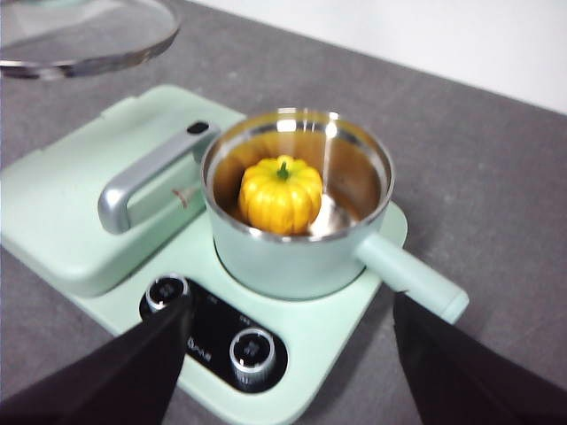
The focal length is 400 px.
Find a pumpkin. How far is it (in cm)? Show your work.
Pixel: (279, 194)
Edges: (241, 186), (321, 202)
Span in the image = sqrt((321 - 241)**2 + (202 - 186)**2) = 82 px
True span ~ 7.5 cm
Depth = focal length * true span / span in the image = 400 * 7.5 / 82 = 36.6 cm
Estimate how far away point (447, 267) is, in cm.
42.8
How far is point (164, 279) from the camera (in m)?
0.33
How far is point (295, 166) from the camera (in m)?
0.38
